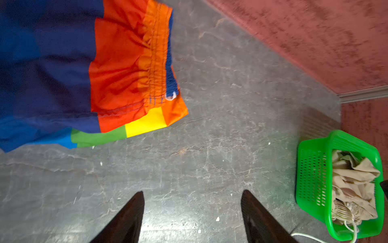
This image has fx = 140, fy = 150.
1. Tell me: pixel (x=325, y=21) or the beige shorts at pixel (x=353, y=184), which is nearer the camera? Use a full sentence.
For pixel (x=325, y=21) versus the beige shorts at pixel (x=353, y=184), closer to the camera is pixel (x=325, y=21).
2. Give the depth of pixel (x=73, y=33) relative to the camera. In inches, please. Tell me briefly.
Pixel (x=73, y=33) lies at roughly 7.4 in from the camera.
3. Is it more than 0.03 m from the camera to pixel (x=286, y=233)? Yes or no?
yes
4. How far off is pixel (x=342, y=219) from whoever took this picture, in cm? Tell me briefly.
Pixel (x=342, y=219) sits 34.8 cm from the camera.
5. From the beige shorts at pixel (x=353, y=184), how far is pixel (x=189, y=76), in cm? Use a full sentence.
The straight-line distance between the beige shorts at pixel (x=353, y=184) and pixel (x=189, y=76) is 60.6 cm.
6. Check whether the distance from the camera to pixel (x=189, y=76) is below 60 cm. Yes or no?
yes
